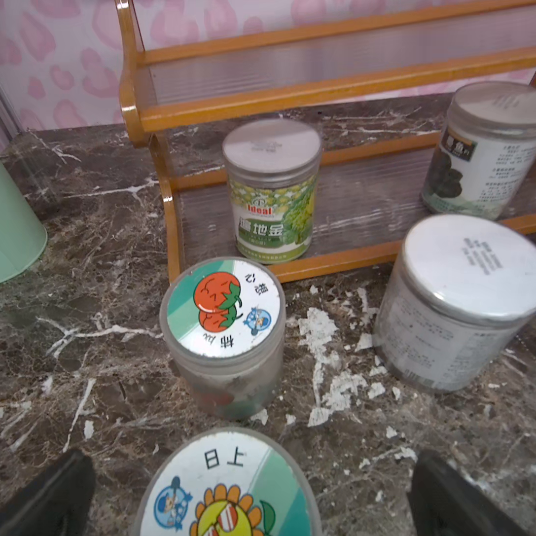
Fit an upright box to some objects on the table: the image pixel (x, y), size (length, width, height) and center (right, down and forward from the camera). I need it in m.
sunflower lid can: [222, 323], [0.082, 0.078, 0.087], [-0.027, 0.055, 0.242] m

